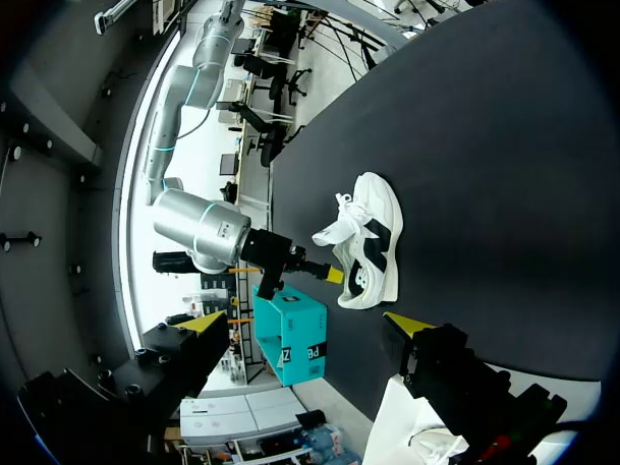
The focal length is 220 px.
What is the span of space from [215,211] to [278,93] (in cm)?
297.7

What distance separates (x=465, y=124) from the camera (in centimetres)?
26.6

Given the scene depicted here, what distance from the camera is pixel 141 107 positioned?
7.210 ft

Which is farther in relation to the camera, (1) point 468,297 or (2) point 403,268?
(2) point 403,268

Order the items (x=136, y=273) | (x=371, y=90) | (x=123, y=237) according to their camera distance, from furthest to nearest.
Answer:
(x=136, y=273)
(x=123, y=237)
(x=371, y=90)

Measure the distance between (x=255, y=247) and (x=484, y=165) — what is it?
409 millimetres

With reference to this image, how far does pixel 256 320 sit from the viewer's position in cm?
94.3

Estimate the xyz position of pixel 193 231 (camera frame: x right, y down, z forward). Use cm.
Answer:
(-19.6, -0.2, 32.7)

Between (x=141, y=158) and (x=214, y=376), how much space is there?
3.915 metres

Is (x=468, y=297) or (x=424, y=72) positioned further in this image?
(x=424, y=72)

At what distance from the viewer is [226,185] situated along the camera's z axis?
2961mm

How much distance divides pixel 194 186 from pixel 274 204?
8.250ft

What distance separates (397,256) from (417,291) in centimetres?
8.7

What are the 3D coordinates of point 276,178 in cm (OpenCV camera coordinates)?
(-18.7, -30.3, 117.1)

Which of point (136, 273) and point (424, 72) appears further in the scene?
point (136, 273)

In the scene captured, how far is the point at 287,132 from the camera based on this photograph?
317.9 cm

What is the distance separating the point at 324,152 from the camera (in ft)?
2.307

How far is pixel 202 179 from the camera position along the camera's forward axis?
10.070ft

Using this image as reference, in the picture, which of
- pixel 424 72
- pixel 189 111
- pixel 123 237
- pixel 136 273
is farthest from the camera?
pixel 189 111

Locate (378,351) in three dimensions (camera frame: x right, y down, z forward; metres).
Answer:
(0.167, 0.288, 0.446)

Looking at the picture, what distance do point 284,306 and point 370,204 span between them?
0.427 metres

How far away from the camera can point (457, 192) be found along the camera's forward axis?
300 millimetres

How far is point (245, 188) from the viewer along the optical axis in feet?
10.980
